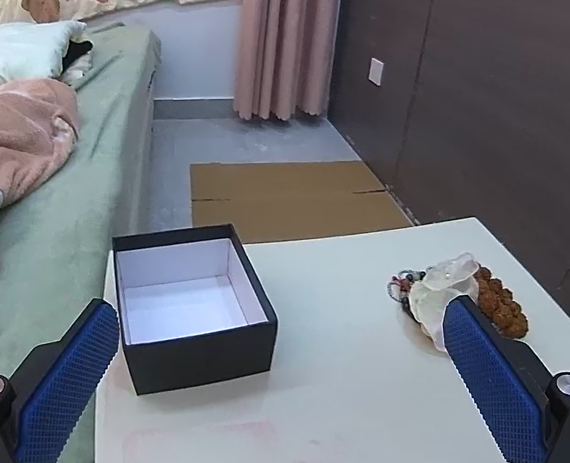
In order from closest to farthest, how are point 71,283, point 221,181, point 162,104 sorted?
point 71,283
point 221,181
point 162,104

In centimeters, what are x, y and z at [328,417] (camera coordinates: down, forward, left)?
(13.6, 27.5, -3.2)

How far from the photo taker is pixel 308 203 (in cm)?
133.9

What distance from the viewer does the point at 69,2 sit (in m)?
1.353

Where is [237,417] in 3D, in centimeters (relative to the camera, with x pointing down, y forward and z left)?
(13.3, 26.7, 3.2)

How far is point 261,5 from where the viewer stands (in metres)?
1.442

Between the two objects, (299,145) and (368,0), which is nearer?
(368,0)

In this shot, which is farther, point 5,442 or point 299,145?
point 299,145

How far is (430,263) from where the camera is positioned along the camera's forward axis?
42.5cm

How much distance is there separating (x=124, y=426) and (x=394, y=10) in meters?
1.424

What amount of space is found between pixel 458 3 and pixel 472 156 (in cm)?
42.8

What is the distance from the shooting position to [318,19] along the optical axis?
1.565 meters

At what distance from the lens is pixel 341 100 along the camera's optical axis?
1770 mm

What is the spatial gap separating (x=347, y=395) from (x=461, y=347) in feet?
0.698

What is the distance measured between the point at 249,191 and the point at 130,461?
1170 millimetres

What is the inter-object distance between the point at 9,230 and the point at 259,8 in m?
1.394

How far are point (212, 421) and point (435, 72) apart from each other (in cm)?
112.9

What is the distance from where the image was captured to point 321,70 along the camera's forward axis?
170.6 centimetres

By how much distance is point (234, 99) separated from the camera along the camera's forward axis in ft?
5.748

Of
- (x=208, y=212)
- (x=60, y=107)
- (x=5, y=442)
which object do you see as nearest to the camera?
(x=5, y=442)

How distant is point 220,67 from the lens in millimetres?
1718

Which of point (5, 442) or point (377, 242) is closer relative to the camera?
point (5, 442)

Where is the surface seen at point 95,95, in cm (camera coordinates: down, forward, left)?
(-27.8, 75.8, 40.2)
